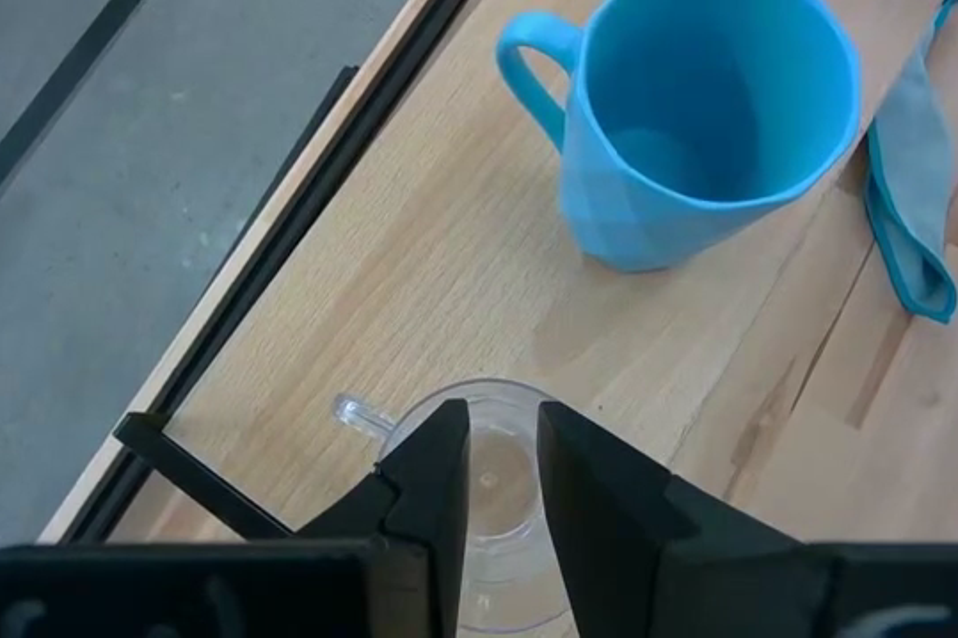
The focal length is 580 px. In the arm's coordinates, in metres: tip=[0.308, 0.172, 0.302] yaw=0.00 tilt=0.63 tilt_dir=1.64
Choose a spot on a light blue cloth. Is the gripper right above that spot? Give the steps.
Light blue cloth: pixel (910, 183)
Going straight down, the gripper lands at: (493, 461)
Error right in the picture ≈ 0.301 m
Error up in the picture ≈ 0.193 m
Picture right, in the arm's axes = (cos(yaw), sin(yaw)) = (cos(0.00), sin(0.00)) = (1.000, 0.000)
Picture up, in the arm's axes = (-sin(yaw), cos(yaw)) = (0.000, 1.000)
Move = error right × picture right + error up × picture up = 0.301 × (1.000, 0.000) + 0.193 × (0.000, 1.000) = (0.301, 0.193) m
New position = tip + move = (0.308, 0.172) + (0.301, 0.193) = (0.609, 0.365) m
Distance to move = √(0.301² + 0.193²) = 0.358 m
Lined up (within 0.02 m)? 0.358 ≥ 0.02, so no
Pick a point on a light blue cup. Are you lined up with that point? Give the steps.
Light blue cup: pixel (704, 128)
Going straight down, the gripper lands at: (493, 461)
Error right in the picture ≈ 0.091 m
Error up in the picture ≈ 0.133 m
Picture right, in the arm's axes = (cos(yaw), sin(yaw)) = (cos(0.00), sin(0.00)) = (1.000, 0.000)
Picture up, in the arm's axes = (-sin(yaw), cos(yaw)) = (0.000, 1.000)
Move = error right × picture right + error up × picture up = 0.091 × (1.000, 0.000) + 0.133 × (0.000, 1.000) = (0.091, 0.133) m
New position = tip + move = (0.308, 0.172) + (0.091, 0.133) = (0.399, 0.305) m
Distance to move = √(0.091² + 0.133²) = 0.161 m
Lined up (within 0.02 m)? 0.161 ≥ 0.02, so no
